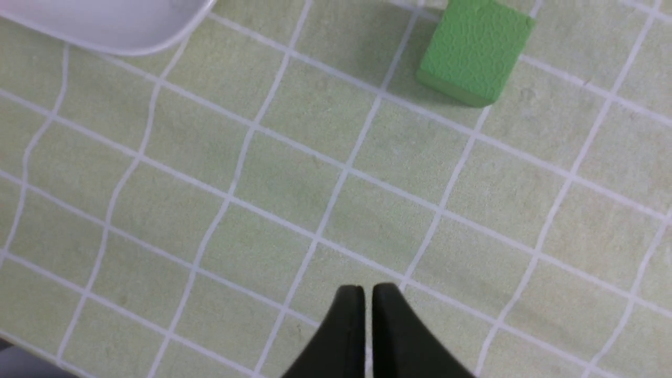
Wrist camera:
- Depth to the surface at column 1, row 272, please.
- About 25.8 cm.
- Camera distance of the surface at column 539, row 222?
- About 23.0 cm.
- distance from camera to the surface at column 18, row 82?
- About 24.8 cm.
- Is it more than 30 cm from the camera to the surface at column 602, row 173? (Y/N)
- N.
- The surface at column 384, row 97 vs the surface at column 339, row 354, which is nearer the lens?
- The surface at column 339, row 354.
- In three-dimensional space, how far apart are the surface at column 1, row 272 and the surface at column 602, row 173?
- About 31.4 cm.
